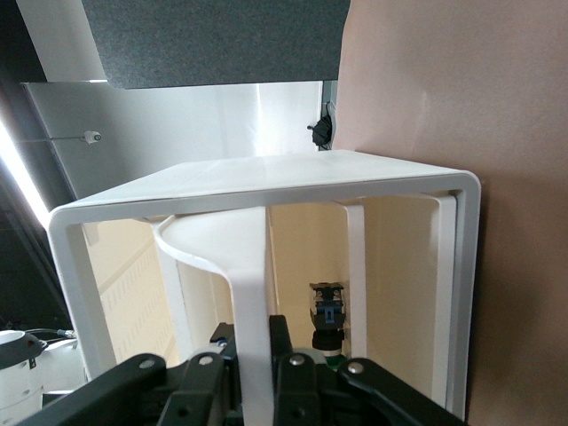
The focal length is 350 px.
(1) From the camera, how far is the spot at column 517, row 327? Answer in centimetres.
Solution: The depth is 21.9 cm.
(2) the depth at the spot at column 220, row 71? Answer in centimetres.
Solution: The depth is 260.6 cm.
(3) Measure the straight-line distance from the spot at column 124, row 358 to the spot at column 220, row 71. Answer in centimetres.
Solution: About 265.2 cm apart.
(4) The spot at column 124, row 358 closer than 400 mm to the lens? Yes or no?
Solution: Yes
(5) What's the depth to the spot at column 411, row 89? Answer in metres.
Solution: Roughly 0.347 m.
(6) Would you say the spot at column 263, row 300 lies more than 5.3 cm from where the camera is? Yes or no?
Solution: Yes
